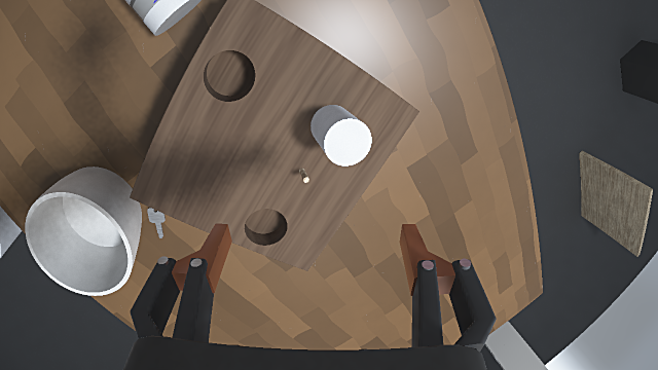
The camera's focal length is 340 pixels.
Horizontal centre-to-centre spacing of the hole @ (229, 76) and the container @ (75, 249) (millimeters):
208 millimeters
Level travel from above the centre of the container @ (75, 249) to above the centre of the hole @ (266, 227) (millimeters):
181 millimeters
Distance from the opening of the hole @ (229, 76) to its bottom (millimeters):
24 millimeters
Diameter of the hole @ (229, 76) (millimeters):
38 millimeters
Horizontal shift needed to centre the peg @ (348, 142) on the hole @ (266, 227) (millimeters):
104 millimeters
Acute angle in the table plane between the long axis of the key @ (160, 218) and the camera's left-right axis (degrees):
86°
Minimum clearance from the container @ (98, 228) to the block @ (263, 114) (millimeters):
24 millimeters
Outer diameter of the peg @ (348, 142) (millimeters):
33 millimeters
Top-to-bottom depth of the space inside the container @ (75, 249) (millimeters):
71 millimeters
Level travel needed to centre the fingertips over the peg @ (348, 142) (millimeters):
43 millimeters
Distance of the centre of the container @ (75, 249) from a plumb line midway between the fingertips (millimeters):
211 millimeters
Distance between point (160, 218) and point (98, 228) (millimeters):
80 millimeters
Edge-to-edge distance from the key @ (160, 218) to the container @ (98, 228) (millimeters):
7 millimeters
